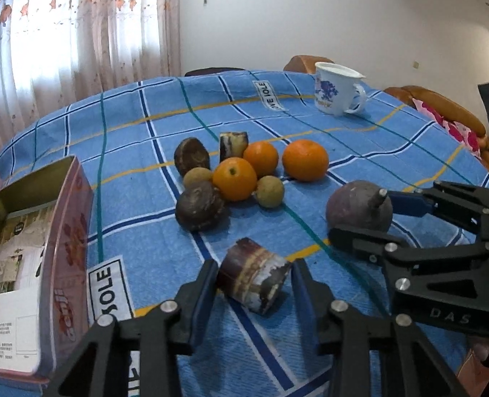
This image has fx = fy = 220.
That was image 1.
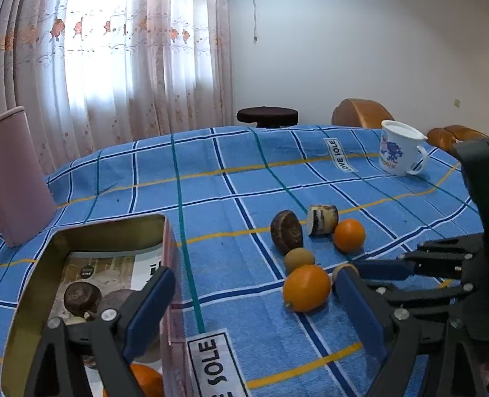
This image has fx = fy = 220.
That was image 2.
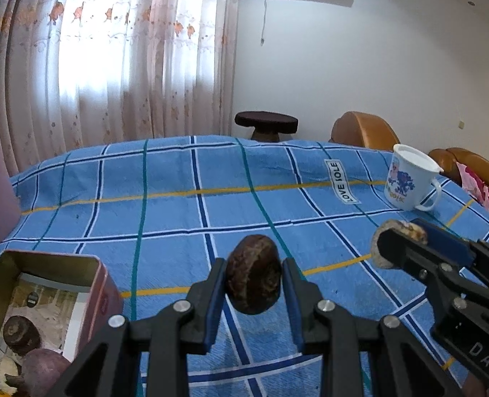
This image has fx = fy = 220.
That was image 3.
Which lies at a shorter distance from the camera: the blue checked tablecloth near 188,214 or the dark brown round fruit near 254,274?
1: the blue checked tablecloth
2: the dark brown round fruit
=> 2
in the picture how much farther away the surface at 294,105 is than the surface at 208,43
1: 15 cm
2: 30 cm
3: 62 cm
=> 3
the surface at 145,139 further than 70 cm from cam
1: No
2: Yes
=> 1
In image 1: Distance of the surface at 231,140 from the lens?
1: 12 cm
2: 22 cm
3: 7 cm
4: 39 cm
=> 2
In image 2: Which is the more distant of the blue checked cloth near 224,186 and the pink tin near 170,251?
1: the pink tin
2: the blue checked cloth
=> 2
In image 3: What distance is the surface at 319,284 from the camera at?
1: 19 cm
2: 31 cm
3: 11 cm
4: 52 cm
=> 1
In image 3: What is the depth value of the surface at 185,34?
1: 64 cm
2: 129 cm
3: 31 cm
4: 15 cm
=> 2
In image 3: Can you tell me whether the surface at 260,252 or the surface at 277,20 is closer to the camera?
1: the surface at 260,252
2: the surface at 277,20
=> 1
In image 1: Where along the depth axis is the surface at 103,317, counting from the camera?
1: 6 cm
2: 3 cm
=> 1
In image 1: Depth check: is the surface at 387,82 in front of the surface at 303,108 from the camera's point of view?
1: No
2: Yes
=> 1
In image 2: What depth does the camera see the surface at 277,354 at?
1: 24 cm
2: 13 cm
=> 2
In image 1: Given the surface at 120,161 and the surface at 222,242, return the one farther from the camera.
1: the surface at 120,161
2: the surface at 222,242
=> 1
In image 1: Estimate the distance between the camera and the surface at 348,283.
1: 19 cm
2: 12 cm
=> 2
